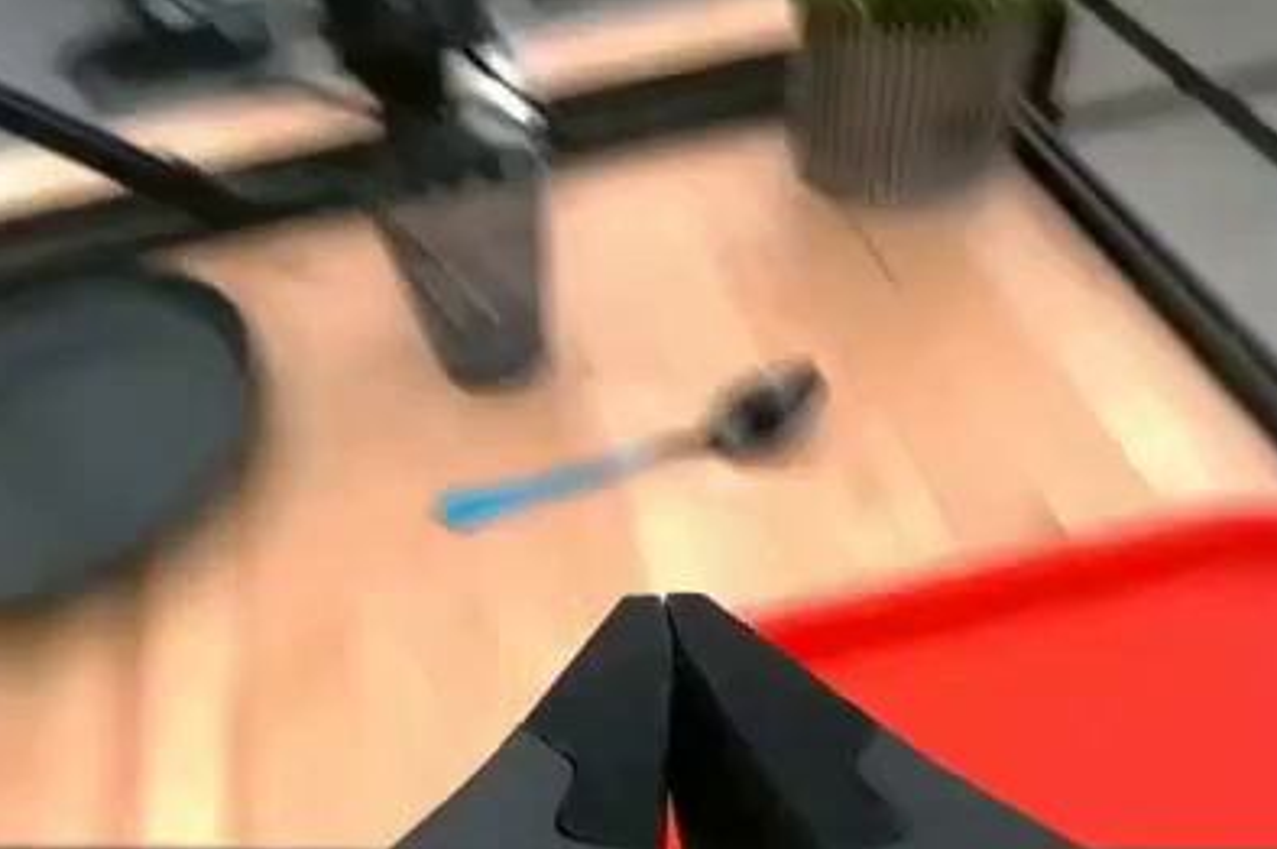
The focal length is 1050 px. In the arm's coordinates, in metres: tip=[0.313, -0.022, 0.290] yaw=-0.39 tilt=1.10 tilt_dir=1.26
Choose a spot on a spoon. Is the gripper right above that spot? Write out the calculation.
Spoon: pixel (763, 413)
Spot straight below the gripper: below the picture
Offset right in the picture ≈ 0.050 m
Offset up in the picture ≈ 0.300 m
Picture right, in the arm's axes = (cos(yaw), sin(yaw)) = (cos(-0.39), sin(-0.39)) = (0.925, -0.380)
Picture up, in the arm's axes = (-sin(yaw), cos(yaw)) = (0.380, 0.925)
Move = offset right · picture right + offset up · picture up = 0.050 · (0.925, -0.380) + 0.300 · (0.380, 0.925) = (0.160, 0.259) m
Goal = tip + move = (0.313, -0.022) + (0.160, 0.259) = (0.473, 0.237) m
Distance to move = √(0.160² + 0.259²) = 0.304 m
Lined up (within 0.02 m)? 0.304 ≥ 0.02, so no
